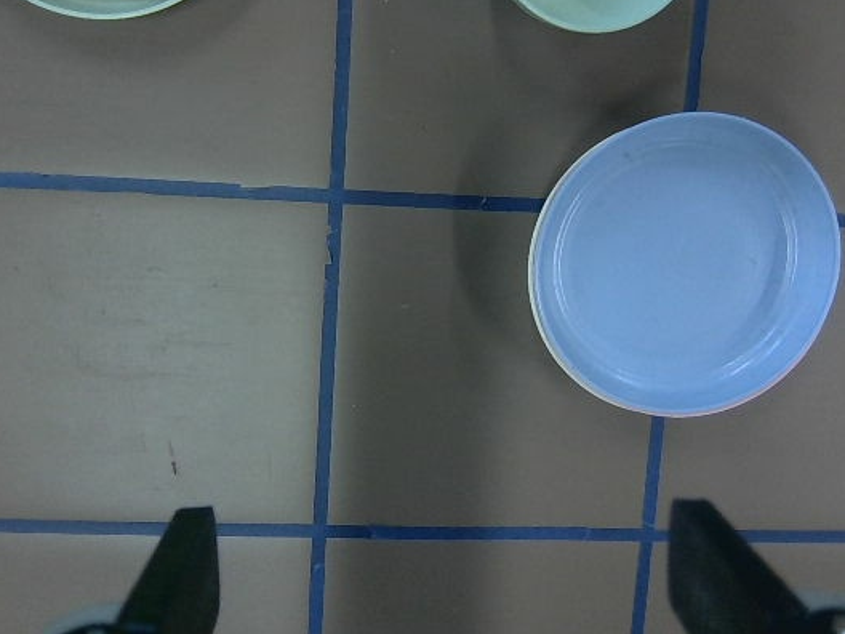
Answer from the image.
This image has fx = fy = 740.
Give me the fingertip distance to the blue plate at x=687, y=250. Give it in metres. approx. 0.416 m
